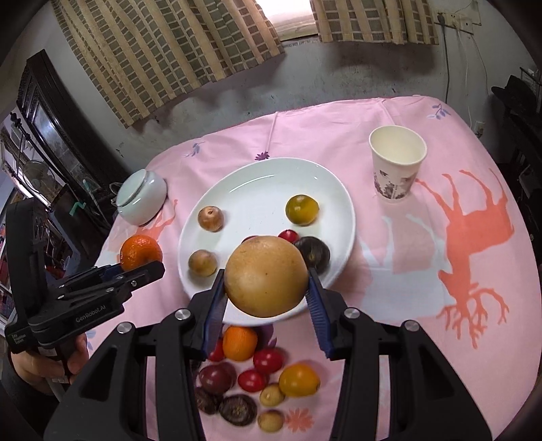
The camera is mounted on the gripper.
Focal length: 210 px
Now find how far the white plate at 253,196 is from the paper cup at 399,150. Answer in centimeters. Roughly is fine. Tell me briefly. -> From the paper cup at 399,150 to the white plate at 253,196 it is 23 cm.
